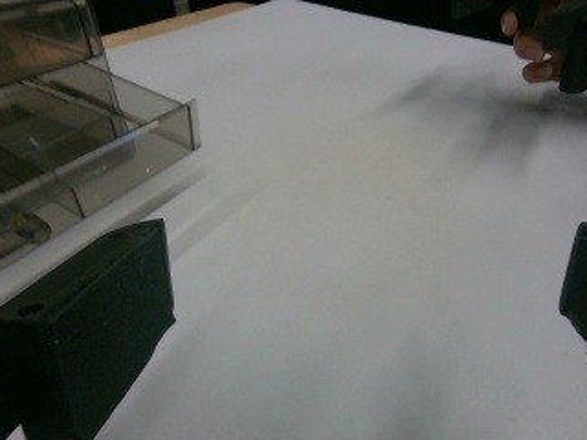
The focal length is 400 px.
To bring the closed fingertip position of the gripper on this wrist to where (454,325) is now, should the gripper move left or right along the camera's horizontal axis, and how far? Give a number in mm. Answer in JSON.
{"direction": "right", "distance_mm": 58}

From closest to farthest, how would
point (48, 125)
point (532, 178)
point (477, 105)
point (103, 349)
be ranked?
point (103, 349) → point (48, 125) → point (532, 178) → point (477, 105)

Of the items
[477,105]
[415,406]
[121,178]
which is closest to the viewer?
[415,406]

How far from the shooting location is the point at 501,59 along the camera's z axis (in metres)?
0.472

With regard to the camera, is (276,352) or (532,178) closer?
(276,352)

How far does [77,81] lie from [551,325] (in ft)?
0.941

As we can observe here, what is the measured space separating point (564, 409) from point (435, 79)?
1.153ft

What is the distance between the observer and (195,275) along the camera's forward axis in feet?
0.692

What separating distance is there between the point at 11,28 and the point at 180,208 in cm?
11.8

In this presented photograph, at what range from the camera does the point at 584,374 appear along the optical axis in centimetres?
16.7

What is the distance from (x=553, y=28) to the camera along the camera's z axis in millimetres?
233

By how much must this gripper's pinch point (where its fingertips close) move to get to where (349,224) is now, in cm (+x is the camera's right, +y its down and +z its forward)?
(1.5, -0.5, 12.8)

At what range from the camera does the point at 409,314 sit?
192 mm

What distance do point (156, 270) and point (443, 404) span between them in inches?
5.29

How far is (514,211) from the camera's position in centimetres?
25.2

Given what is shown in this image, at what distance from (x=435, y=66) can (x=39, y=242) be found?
1.395 ft

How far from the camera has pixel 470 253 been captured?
0.728 feet

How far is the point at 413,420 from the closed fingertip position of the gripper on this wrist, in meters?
0.088

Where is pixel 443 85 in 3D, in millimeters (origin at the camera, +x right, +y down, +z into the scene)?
(158, -142, 406)

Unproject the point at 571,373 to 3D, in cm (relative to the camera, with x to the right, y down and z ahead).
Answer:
(12.5, 6.9, 16.7)

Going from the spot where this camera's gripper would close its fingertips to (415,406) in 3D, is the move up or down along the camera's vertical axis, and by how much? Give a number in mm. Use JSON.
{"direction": "down", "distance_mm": 69}

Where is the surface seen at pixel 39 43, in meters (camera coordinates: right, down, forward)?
(-0.129, -0.090, 0.214)

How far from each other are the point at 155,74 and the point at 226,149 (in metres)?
0.166

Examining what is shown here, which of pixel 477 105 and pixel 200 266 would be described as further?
pixel 477 105

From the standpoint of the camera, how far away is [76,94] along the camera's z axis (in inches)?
9.38

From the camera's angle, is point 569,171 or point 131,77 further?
point 131,77

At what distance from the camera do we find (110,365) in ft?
0.230
